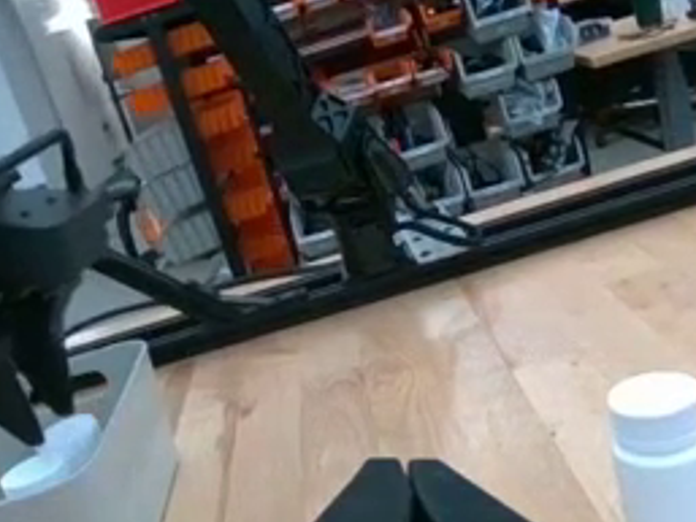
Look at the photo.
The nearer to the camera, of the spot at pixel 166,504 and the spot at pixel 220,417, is the spot at pixel 166,504.
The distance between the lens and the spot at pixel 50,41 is 199.0in.
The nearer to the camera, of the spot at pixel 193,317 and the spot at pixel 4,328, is the spot at pixel 4,328.
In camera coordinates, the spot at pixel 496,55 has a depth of 105.2in.
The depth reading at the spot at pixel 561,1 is 111.6in.
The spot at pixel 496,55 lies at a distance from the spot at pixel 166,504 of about 92.0in.
